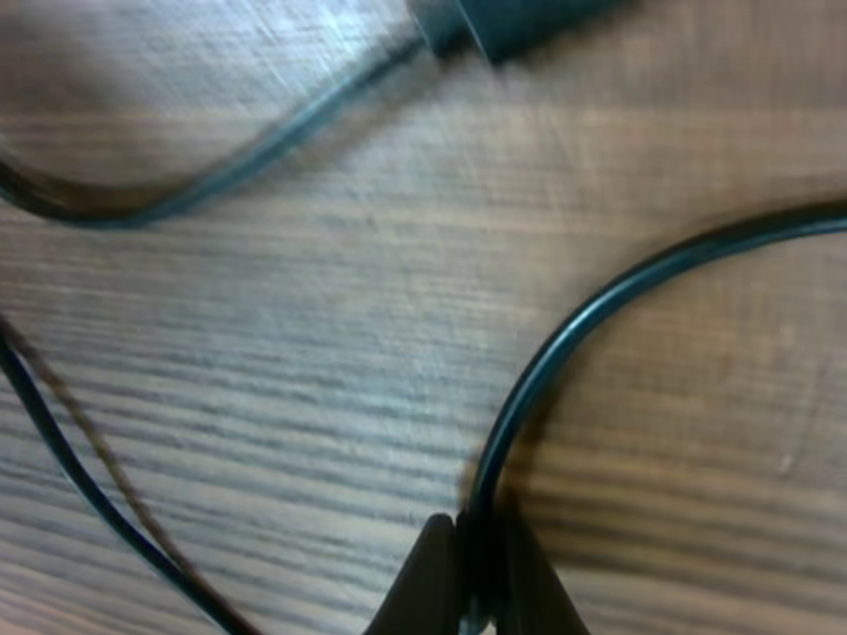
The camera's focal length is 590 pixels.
As seen by the hand camera, should the hand move up or down to line up on the plug @ [510, 26]?
Options: down | up
Answer: up
Which way is the plug @ [510, 26] from the fingertips, left or right, and how far? Roughly is fine.
Answer: 3 millimetres right
